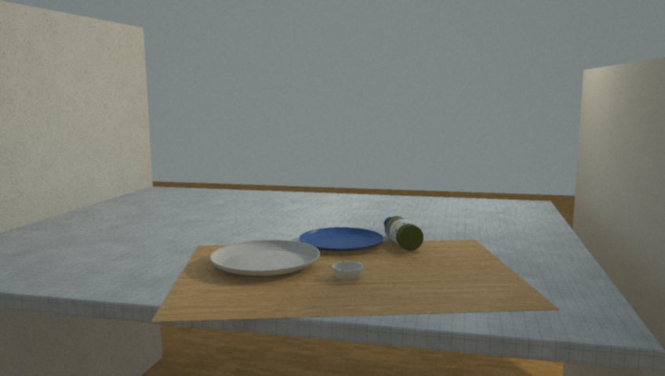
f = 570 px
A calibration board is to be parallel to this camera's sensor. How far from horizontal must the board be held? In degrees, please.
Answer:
80
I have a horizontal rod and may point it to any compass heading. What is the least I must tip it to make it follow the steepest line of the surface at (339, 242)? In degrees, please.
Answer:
0
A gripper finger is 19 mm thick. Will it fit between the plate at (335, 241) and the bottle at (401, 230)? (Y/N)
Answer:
N
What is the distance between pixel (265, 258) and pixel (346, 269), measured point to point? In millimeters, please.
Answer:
170
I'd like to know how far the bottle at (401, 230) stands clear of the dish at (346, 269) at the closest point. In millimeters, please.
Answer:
162
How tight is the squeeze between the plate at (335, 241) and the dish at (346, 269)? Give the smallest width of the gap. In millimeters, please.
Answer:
105
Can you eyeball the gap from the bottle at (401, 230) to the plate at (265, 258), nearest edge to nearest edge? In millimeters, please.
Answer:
170
